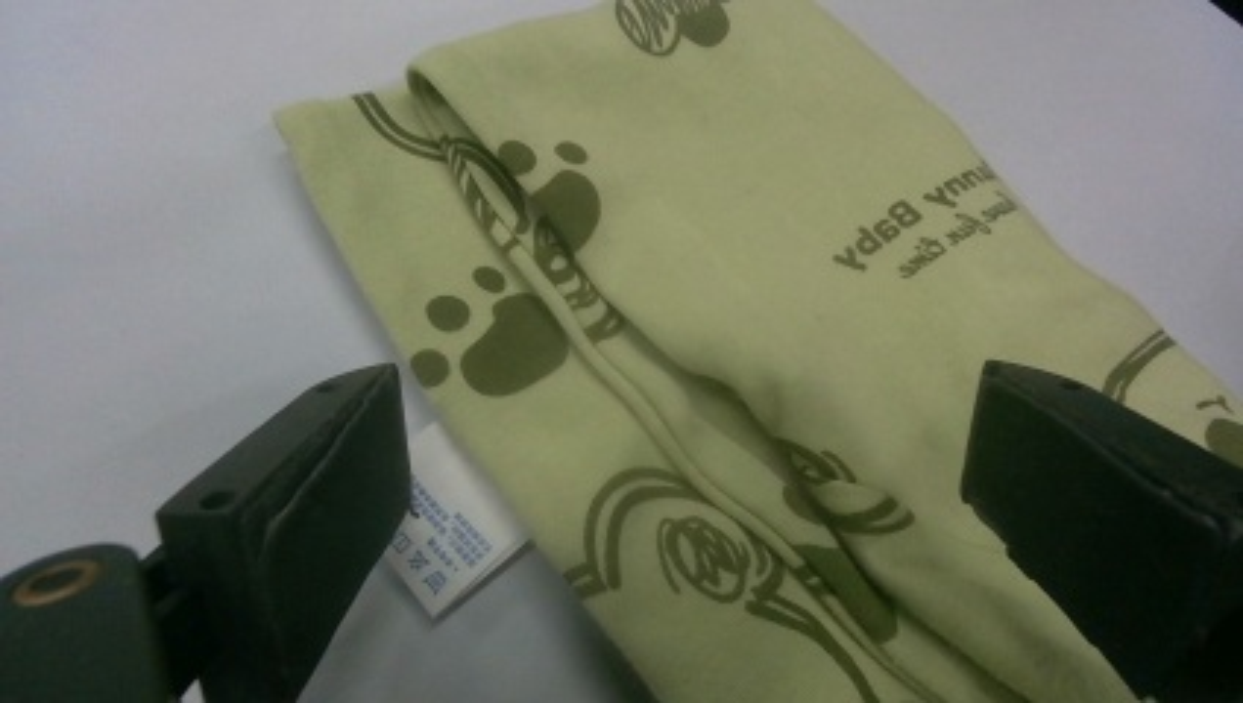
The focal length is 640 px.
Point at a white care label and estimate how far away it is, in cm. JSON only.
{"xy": [447, 552], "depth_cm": 10.4}
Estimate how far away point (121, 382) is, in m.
0.107
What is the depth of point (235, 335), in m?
0.114
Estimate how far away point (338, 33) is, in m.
0.151
